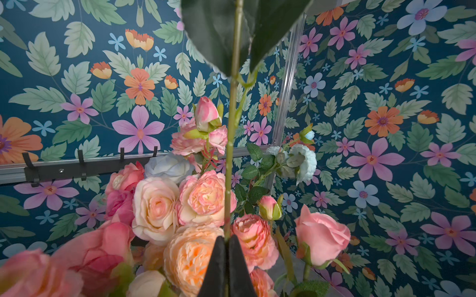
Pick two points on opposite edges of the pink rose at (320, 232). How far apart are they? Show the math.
True size ≈ 4.8 cm
Opposite edges: (310, 255), (329, 216)
Apparent size = √((329 - 310)² + (255 - 216)²) = 43 px
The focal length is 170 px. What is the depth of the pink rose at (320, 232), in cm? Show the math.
Distance from the camera = focal length · true size / apparent size = 170 · 4.8 / 43 = 19.0 cm
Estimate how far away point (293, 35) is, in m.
0.719
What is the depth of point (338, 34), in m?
0.627
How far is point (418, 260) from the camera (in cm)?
50.0
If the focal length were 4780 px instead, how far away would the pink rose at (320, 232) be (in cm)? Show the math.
Distance from the camera = focal length · true size / apparent size = 4780 · 4.8 / 43 = 533.6 cm
